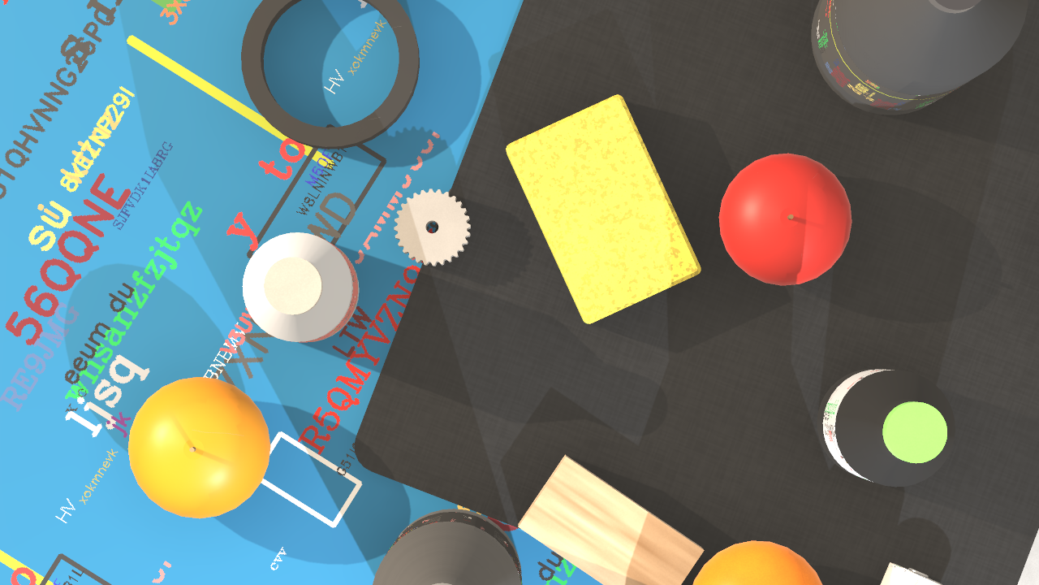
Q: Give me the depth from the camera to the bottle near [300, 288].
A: approximately 189 cm
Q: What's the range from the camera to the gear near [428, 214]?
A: approximately 199 cm
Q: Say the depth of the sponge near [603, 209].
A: approximately 198 cm
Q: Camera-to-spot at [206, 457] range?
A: approximately 194 cm
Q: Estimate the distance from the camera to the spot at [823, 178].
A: approximately 196 cm
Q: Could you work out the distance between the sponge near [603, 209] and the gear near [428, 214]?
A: approximately 10 cm
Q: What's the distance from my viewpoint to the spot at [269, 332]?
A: approximately 193 cm
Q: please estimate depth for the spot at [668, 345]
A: approximately 201 cm
